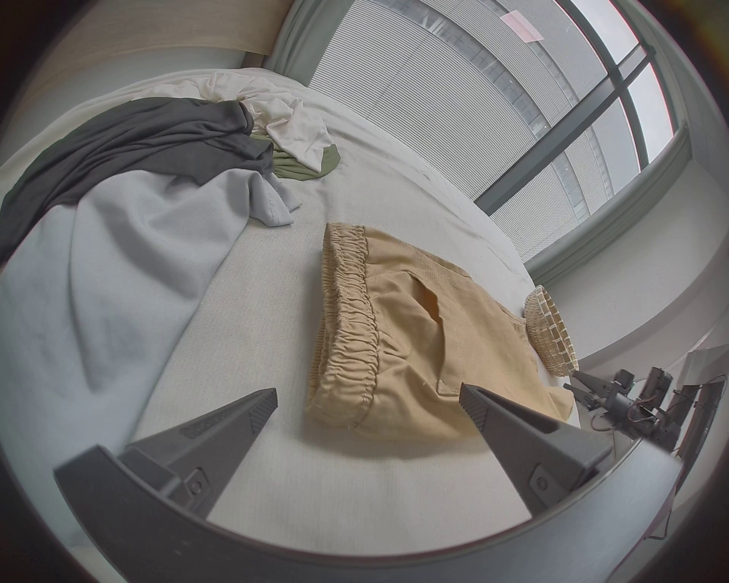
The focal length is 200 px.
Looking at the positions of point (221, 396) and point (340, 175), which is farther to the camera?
point (340, 175)

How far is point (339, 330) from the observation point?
105mm

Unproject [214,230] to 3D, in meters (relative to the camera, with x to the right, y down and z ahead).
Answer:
(-0.112, -0.046, 0.123)

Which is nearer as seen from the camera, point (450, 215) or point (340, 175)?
point (340, 175)

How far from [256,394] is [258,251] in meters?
0.115

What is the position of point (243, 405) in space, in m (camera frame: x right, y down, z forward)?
(-0.048, 0.046, 0.064)

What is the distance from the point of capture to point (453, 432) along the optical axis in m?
0.113

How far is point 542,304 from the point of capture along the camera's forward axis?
1.235 ft

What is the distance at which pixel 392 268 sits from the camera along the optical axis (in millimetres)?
165

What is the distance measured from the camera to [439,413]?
0.110 metres

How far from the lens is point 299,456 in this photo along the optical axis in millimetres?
92

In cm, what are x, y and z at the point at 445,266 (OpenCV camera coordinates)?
(9.6, -2.9, 22.0)

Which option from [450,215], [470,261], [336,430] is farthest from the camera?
[450,215]

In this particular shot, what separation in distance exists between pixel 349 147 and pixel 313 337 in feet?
1.363

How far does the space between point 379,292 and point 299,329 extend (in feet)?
0.210

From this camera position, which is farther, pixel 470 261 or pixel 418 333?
pixel 470 261

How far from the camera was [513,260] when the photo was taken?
843 mm

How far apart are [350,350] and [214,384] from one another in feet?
0.274

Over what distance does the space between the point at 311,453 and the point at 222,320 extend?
0.101 meters

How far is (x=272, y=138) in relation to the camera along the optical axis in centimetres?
20.7

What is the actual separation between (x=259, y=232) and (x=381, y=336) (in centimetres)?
13.8

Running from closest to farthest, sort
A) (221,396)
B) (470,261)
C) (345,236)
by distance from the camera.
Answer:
(221,396), (345,236), (470,261)

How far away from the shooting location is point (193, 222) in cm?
10.9
